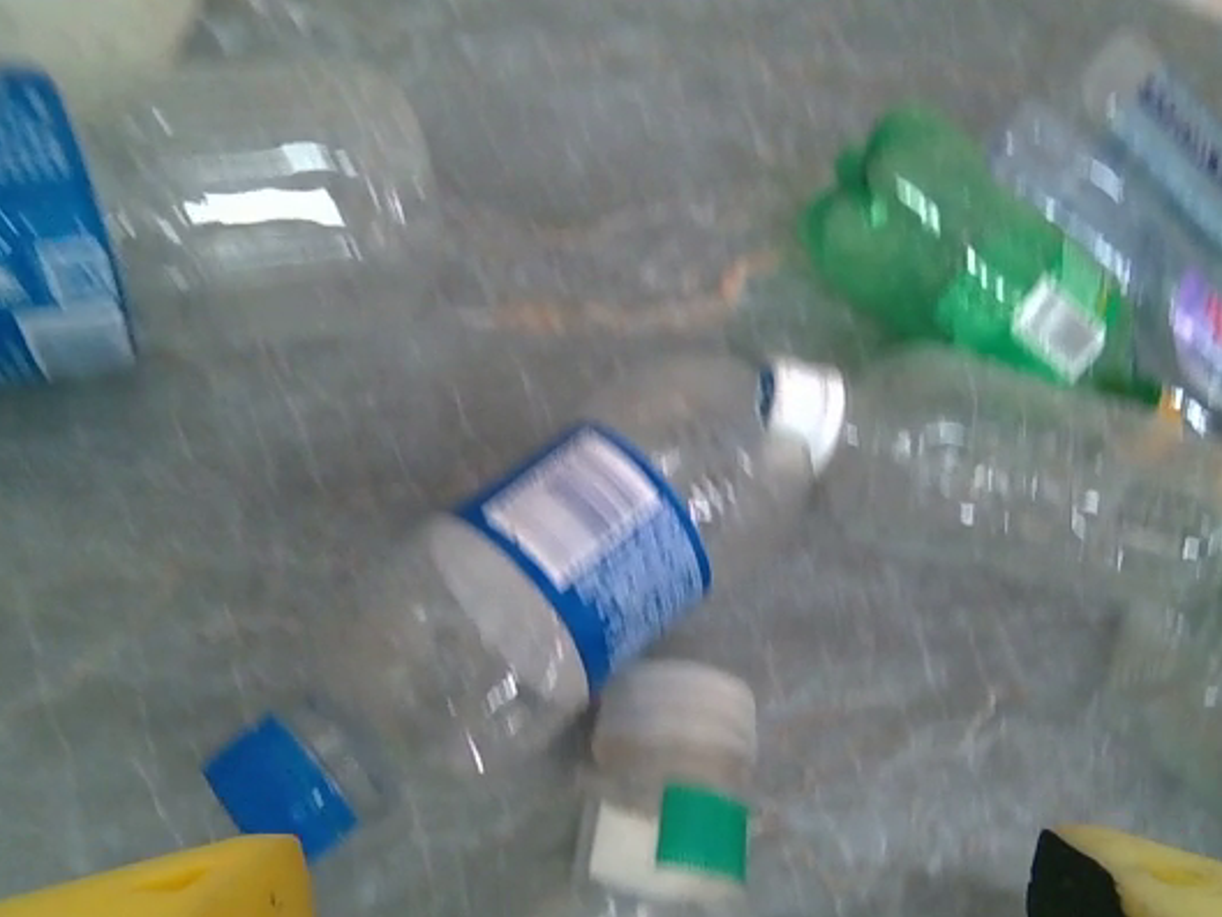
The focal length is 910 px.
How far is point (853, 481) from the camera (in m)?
0.263
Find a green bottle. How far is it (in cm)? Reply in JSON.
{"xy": [918, 236], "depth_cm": 28.7}
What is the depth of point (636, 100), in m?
0.329
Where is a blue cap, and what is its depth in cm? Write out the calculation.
Position in the image: (276, 791)
Endpoints: (236, 740), (322, 851)
Apparent size = sqrt((322 - 236)^2 + (851 - 740)^2) = 140 px
True size: about 2.8 cm
Depth = focal length * true size / apparent size = 910 * 2.8 / 140 = 18.2 cm
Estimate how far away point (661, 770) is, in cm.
20.9
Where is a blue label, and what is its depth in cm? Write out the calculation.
Position in the image: (24, 296)
Endpoints: (28, 70), (28, 382)
Apparent size = 382 - 70 = 312 px
True size: about 6.3 cm
Depth = focal length * true size / apparent size = 910 * 6.3 / 312 = 18.4 cm
